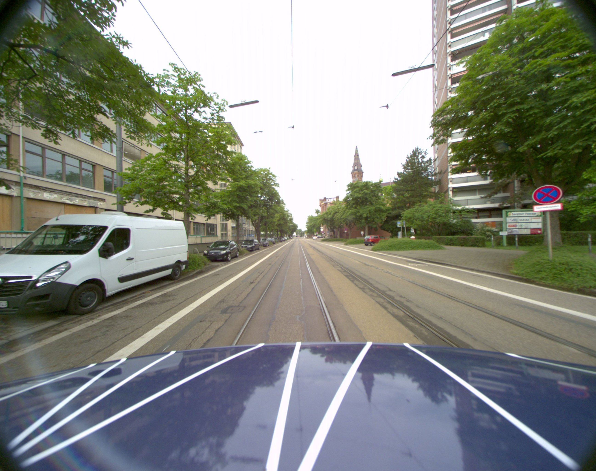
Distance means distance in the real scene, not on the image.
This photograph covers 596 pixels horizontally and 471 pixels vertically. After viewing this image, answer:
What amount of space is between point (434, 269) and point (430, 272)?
3.56ft

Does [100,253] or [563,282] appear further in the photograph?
[563,282]

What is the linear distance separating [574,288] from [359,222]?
4377cm

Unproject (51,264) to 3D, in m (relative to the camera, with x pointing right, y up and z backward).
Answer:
(-5.37, -0.57, -4.54)

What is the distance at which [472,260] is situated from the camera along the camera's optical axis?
11.9 meters

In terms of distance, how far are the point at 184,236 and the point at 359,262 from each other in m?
9.60

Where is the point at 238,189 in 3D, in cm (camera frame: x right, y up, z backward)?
(-539, 433, -1861)

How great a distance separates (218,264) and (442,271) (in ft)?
41.6

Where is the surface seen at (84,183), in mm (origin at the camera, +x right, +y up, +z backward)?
(-20601, 5167, -20103)

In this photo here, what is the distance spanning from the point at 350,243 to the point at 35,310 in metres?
31.5

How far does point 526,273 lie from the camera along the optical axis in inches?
281

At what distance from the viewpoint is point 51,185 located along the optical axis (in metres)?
16.1

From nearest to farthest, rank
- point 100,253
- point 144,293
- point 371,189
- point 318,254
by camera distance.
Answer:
point 100,253, point 144,293, point 318,254, point 371,189

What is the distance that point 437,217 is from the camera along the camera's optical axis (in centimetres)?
2283

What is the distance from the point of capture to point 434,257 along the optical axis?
14.2m

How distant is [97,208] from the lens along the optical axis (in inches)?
783

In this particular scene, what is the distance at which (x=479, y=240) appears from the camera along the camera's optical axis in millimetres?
17616

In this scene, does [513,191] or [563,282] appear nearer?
[563,282]

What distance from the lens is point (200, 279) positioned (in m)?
9.26

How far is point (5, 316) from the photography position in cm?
391

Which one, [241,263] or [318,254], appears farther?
[318,254]

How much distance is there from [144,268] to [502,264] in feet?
49.7

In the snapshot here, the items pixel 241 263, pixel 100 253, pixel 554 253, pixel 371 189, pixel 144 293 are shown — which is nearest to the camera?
pixel 100 253
